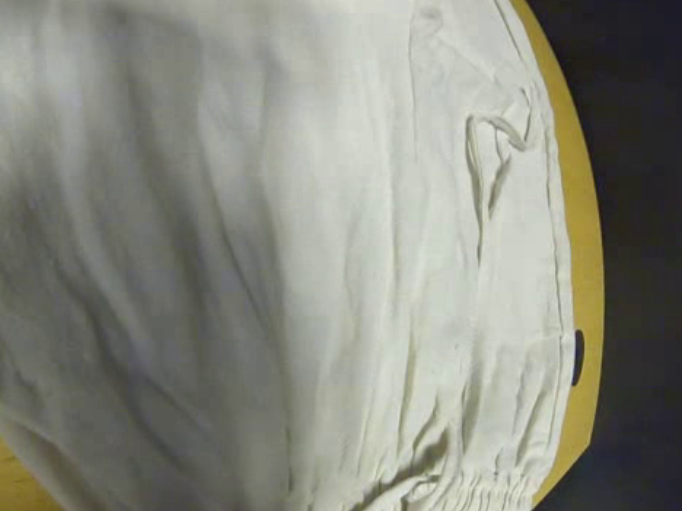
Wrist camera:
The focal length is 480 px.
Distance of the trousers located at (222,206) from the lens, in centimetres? About 13.3 centimetres
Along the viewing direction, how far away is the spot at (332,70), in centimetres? About 17.8 centimetres
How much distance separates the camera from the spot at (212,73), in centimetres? About 13.8 centimetres
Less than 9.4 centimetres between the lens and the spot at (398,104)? No
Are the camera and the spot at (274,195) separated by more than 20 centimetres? No
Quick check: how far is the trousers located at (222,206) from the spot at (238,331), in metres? About 0.042 metres
